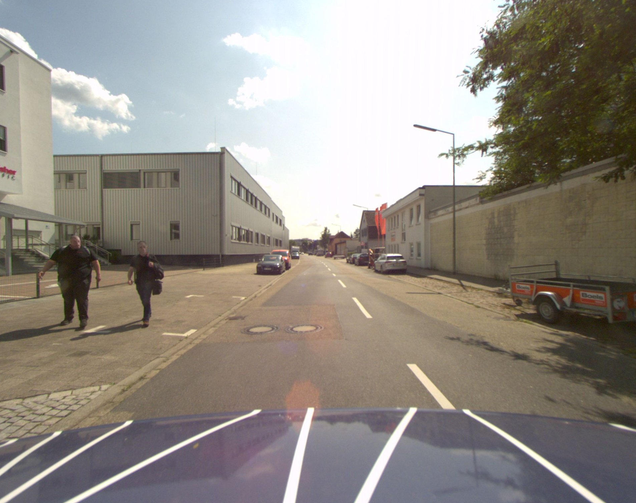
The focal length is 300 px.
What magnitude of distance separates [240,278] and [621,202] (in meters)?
16.7

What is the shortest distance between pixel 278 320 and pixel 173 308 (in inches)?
142

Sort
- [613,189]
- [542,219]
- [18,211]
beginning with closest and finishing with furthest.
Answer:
[613,189] → [542,219] → [18,211]

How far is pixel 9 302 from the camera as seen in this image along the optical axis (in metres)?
9.11

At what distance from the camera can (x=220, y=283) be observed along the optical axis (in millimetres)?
15317

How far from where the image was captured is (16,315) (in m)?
7.45

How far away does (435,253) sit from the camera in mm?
22229

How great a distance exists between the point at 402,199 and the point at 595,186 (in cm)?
1918

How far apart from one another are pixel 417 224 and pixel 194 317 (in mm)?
20919

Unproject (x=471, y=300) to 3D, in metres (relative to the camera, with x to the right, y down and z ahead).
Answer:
(5.37, 1.71, 10.73)

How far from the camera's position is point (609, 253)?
8.87 meters

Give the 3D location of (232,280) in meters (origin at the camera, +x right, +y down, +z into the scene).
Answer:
(-4.80, 1.65, 16.81)

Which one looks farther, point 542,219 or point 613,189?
point 542,219

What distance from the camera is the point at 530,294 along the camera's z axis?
24.2 feet

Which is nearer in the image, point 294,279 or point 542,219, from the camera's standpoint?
point 542,219

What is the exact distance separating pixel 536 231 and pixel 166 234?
27.4 m

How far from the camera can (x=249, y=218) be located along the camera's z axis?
36.4 meters

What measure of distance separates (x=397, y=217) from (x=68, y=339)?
2994 cm

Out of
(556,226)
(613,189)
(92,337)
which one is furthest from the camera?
(556,226)

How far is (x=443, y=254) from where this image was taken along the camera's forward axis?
20.7m

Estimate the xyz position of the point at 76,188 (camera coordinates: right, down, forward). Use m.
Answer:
(-22.54, -5.85, 27.78)

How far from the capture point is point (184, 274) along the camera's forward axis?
20119 millimetres

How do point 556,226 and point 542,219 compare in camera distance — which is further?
point 542,219
